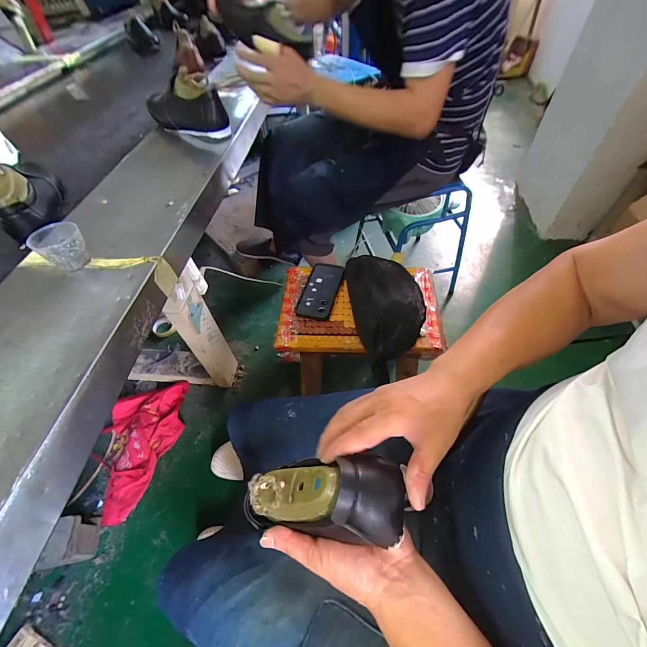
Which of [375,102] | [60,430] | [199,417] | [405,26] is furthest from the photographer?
[199,417]

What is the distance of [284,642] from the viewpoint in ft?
1.107

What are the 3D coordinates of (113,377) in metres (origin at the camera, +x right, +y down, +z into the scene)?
(-0.257, 0.066, 0.386)

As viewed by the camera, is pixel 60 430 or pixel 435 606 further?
pixel 60 430

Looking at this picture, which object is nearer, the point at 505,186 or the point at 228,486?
the point at 228,486

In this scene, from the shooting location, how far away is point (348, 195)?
878mm

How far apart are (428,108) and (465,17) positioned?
0.169m

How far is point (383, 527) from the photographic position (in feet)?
0.876

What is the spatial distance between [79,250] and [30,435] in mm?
265

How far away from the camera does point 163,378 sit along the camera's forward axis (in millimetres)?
1074

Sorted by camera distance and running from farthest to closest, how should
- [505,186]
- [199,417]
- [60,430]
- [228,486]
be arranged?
[505,186], [199,417], [228,486], [60,430]

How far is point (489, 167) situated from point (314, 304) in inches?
80.50

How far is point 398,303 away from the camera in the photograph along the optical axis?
633mm

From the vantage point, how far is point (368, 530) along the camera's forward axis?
26.6 cm

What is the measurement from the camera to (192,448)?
3.265ft

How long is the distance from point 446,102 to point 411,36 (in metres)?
0.181

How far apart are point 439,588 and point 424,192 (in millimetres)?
915

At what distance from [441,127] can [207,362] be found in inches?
34.88

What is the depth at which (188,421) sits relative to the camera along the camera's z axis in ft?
3.460

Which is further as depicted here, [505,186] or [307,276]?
[505,186]

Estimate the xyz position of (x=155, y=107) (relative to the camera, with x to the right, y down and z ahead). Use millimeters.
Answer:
(-399, -513, 749)

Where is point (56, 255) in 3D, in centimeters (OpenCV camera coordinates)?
(-38.1, -9.7, 45.0)

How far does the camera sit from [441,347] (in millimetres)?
638
